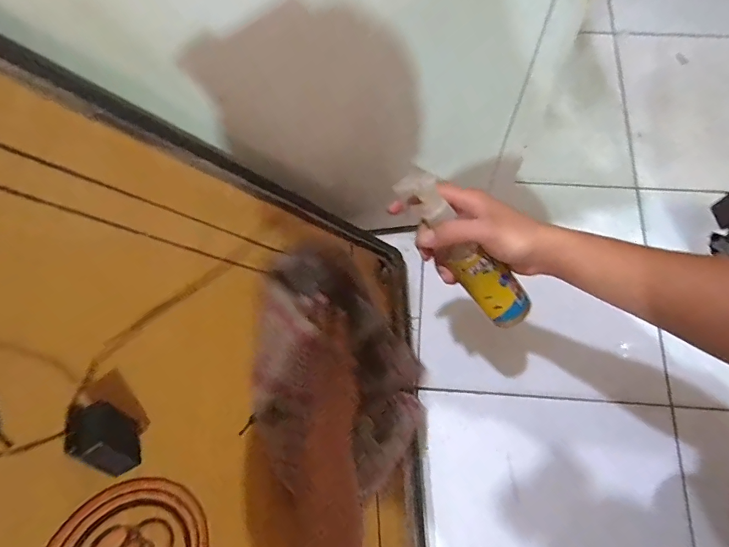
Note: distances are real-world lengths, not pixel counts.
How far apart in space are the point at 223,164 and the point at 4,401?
290mm

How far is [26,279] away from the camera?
345 mm

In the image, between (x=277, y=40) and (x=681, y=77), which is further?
(x=681, y=77)

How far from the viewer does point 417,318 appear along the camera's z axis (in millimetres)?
723

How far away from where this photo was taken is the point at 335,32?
492mm

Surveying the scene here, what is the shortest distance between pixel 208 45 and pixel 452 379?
0.56 m

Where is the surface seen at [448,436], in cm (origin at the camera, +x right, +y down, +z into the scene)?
(13.1, 25.2, 65.2)

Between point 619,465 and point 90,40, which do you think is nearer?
point 90,40

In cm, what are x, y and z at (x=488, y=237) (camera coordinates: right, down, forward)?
(11.1, -3.2, 37.2)

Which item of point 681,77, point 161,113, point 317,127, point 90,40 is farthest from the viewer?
point 681,77

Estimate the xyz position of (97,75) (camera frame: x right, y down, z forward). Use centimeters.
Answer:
(-24.9, -18.7, 41.9)

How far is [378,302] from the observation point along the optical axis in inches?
24.87

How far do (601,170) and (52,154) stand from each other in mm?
866

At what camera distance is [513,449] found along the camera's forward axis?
0.64m

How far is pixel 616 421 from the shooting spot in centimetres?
63.2

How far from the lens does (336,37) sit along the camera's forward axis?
495 mm

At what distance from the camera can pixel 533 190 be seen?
2.580ft

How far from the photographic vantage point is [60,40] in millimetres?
387

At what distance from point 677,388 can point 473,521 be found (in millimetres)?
415

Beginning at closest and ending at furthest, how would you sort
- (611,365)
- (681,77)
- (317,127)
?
(317,127)
(611,365)
(681,77)

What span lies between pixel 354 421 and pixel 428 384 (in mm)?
237

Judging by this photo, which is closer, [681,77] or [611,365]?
[611,365]
